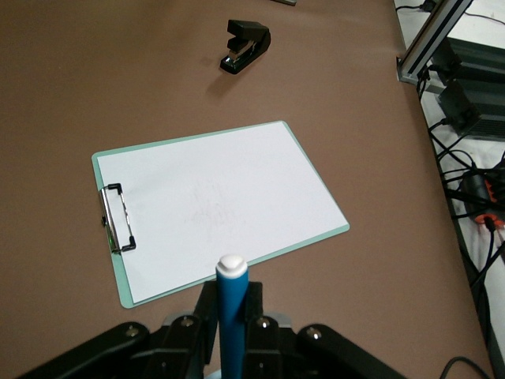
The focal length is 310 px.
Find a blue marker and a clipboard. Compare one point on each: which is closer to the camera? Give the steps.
Blue marker: at (232, 274), depth ≈ 14.0 cm
Clipboard: at (192, 200), depth ≈ 41.0 cm
Comparison: 14.0 < 41.0
Closer: blue marker
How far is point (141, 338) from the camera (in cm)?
10.8
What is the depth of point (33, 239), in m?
0.344
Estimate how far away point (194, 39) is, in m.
0.624
